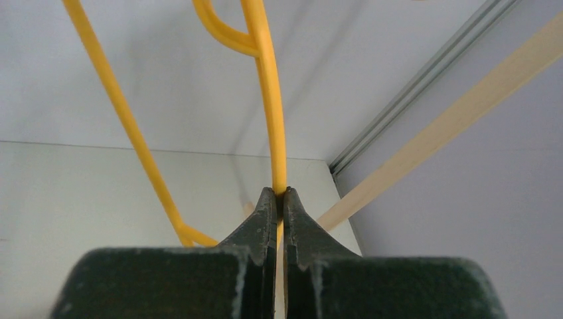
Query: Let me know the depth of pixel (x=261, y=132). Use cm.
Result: around 63.9 cm
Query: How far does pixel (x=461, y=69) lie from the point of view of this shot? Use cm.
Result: around 55.2 cm
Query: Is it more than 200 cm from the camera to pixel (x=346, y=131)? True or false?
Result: false
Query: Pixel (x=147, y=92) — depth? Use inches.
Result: around 18.7 in
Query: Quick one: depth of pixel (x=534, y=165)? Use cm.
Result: around 44.8 cm
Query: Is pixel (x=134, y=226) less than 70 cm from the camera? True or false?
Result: true
